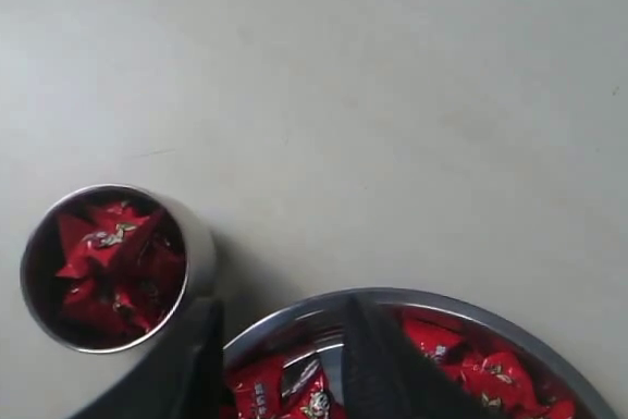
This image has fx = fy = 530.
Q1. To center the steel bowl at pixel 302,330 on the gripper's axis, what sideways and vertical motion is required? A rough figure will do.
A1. 1 centimetre to the right and 8 centimetres down

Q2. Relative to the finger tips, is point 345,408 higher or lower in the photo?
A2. lower

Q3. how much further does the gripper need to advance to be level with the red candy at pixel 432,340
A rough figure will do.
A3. 12 centimetres

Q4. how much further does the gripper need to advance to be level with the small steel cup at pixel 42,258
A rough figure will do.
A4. 9 centimetres

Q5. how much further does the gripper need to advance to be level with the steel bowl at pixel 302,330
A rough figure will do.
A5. 12 centimetres

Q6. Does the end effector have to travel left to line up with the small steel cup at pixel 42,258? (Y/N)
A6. Y

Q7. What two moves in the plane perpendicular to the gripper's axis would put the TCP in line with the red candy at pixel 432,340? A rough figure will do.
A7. 7 centimetres to the right and 8 centimetres down

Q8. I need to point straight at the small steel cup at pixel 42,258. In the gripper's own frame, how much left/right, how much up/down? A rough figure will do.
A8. 9 centimetres to the left and 3 centimetres down

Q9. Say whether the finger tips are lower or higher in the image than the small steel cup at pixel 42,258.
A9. lower

